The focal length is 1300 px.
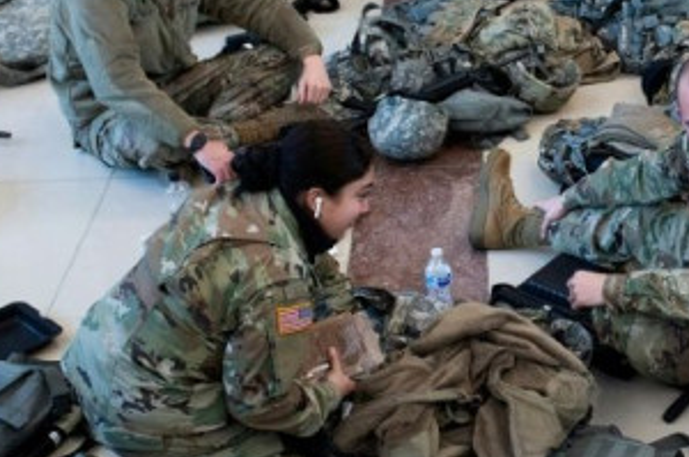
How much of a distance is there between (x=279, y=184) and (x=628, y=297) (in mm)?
1011

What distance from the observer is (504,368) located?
3.32 meters

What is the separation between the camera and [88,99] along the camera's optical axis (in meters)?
4.96

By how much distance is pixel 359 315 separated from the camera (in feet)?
11.2

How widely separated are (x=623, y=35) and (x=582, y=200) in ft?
5.66

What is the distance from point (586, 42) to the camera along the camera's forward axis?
5.45m

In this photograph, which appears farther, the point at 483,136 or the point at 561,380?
the point at 483,136

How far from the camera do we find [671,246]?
12.0ft

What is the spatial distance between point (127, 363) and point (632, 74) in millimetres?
3145

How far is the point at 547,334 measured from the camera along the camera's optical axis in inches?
137

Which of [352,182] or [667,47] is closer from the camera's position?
[352,182]

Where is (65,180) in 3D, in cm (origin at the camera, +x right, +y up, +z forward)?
(-105, 19, 508)

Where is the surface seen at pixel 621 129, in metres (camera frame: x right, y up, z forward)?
(0.96, 0.34, 4.46)

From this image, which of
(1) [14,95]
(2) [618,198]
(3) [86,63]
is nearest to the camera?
(2) [618,198]

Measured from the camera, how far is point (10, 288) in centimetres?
444

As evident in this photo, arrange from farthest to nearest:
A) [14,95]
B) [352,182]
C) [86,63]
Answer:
[14,95], [86,63], [352,182]

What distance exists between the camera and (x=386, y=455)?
320 centimetres

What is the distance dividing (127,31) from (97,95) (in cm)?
25

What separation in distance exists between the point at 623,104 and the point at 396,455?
83.4 inches

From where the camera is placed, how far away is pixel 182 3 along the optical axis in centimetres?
482

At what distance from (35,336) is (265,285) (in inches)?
56.8

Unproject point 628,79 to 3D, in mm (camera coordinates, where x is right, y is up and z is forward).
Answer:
(1210, 636, 5453)

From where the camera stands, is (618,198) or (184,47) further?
(184,47)
